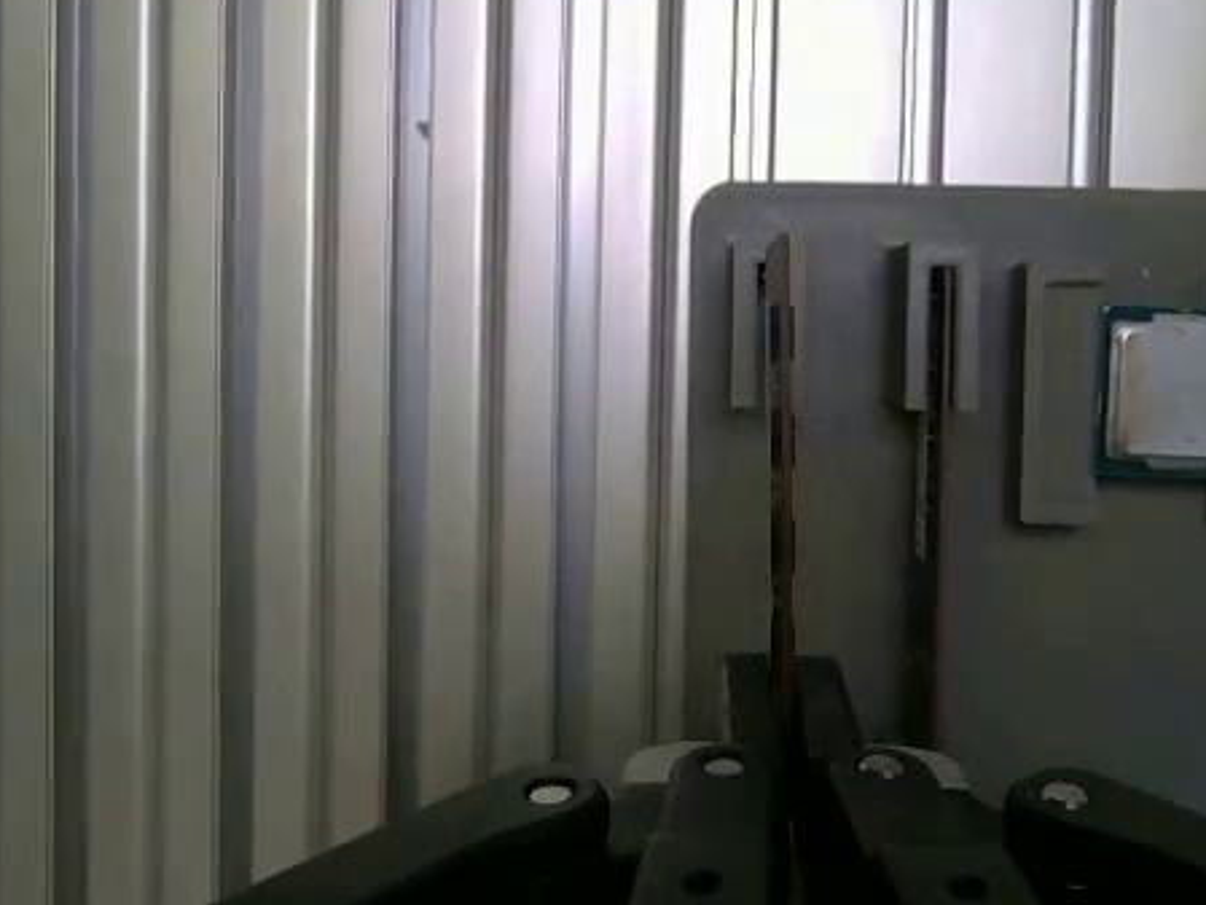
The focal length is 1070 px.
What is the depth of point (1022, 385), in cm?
23.2
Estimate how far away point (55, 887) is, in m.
0.252
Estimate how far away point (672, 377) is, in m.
0.247
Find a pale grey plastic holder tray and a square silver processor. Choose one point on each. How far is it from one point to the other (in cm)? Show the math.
Pale grey plastic holder tray: at (1188, 643), depth ~ 24.3 cm
Square silver processor: at (1180, 369), depth ~ 22.8 cm
Gap in the image plane ~ 6.4 cm
Depth gap = 24.3 - 22.8 = 1.5 cm
Distance = sqrt(gap in the image plane**2 + depth gap**2) = sqrt(6.4**2 + 1.5**2) = 6.6 cm
